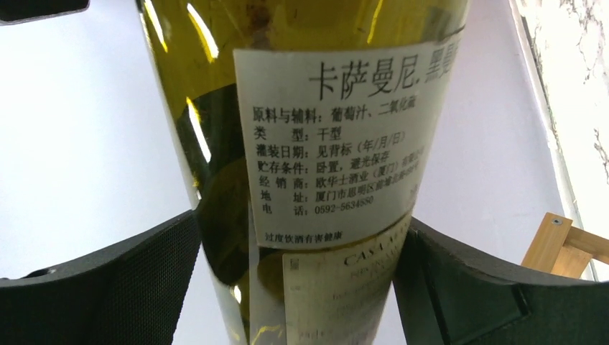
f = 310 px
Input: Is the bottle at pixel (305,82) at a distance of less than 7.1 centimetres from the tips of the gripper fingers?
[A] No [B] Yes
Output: [A]
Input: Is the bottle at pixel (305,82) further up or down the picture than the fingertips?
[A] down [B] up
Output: [B]
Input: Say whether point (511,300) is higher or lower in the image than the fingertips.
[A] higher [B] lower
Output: [B]
